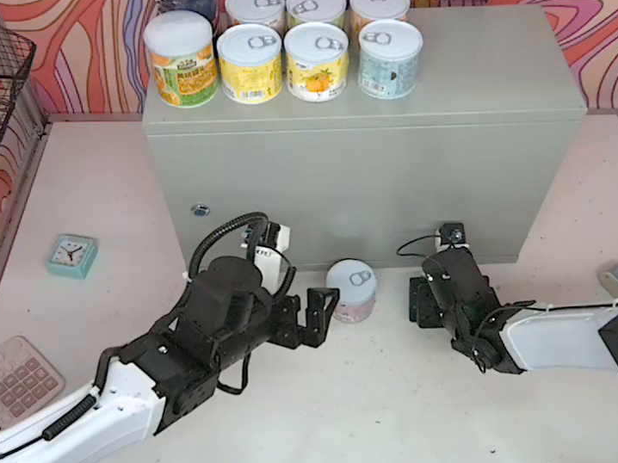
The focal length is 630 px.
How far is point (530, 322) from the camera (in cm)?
67.0
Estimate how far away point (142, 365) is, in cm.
58.8
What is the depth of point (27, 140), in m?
1.252
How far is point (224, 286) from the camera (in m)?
0.616
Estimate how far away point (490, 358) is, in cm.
71.3
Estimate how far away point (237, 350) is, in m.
0.673
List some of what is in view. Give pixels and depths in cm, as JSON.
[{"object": "green yellow peach can", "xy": [185, 85], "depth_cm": 72.8}]
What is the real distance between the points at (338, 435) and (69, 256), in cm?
50.0
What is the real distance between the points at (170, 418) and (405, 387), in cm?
40.5
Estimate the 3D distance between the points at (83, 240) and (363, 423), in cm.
52.5
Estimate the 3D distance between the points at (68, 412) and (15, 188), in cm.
77.7
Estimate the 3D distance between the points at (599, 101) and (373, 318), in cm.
69.9
